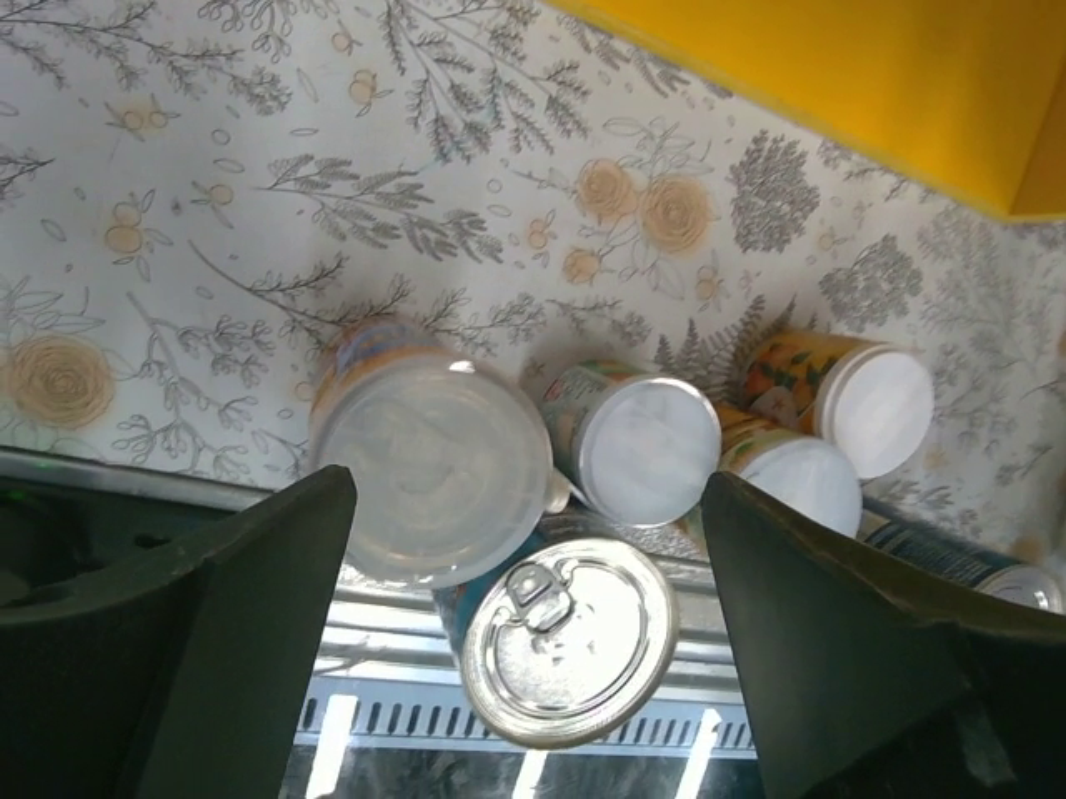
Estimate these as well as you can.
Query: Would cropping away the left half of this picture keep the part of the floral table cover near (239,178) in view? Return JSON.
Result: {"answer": "no"}
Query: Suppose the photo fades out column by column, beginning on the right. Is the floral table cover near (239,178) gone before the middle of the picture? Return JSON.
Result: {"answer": "no"}
